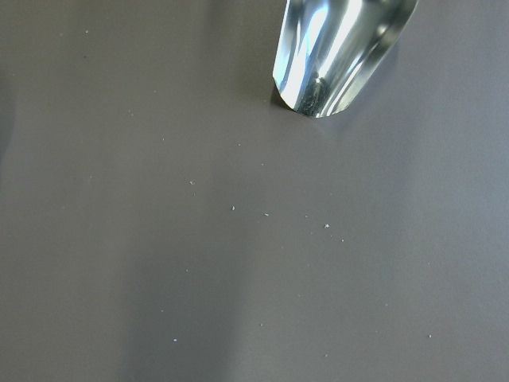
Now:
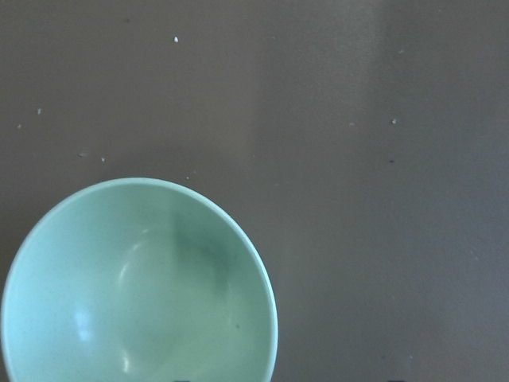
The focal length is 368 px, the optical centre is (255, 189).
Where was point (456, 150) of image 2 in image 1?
[121, 47]
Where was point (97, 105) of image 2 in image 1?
out of view
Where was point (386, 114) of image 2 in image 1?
[80, 27]
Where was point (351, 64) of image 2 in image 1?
out of view
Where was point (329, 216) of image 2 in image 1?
[44, 91]
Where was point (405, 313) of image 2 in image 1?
[88, 148]
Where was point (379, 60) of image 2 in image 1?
out of view
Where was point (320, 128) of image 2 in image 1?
[40, 36]
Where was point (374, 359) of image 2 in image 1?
[69, 178]
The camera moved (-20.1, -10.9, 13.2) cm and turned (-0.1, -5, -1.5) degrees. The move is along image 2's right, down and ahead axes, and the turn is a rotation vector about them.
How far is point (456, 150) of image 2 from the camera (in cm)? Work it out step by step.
Same point in image 1: (121, 47)
Lens distortion: small
With the camera's turn undone = (121, 47) rotated by (0.1, 5, 1.5) degrees = (160, 47)
Disparity in x = 160 - 456 = -296 px
Pixels from centre = 160 - 255 = -95 px
Depth = (focal length * move right - pixels from centre * move ahead) / disparity = (368 * (-20.1) - (-95) * 13.2) / (-296) = (-7396.8 - (-1254)) / (-296) = -6142.8 / (-296) = 20.8 cm
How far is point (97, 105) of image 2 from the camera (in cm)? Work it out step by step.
Same point in image 1: out of view, so can't triangulate
Estimated depth: about 23.7 cm
